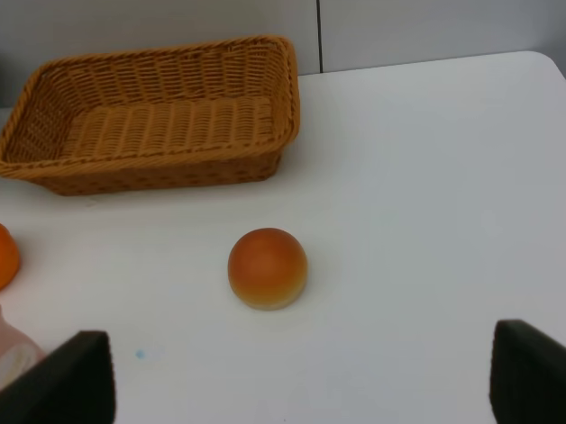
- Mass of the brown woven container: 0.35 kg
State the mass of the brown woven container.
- 0.35 kg
- Which is nearest the camera out of pixel <242, 61> and pixel <478, 202>? Tell me briefly.
- The nearer one is pixel <478, 202>.
- I'd like the distance from the camera to pixel <251, 400>. Round it. Tell me briefly.
- I'd say 0.39 m.
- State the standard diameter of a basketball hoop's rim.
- A standard basketball rim is 18 inches (about 46 cm) in diameter.
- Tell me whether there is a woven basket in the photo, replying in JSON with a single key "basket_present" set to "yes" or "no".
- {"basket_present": "yes"}
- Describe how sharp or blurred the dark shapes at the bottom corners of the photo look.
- The dark shapes in the bottom corners look blurred and out of focus.
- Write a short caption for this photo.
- Round fruit and wicker basket on a white table
- Which object, pixel <214, 220> or the peach-like fruit at <268, 268>, has more distance to the camera? Tell me briefly.
- Pixel <214, 220>, I'd say.
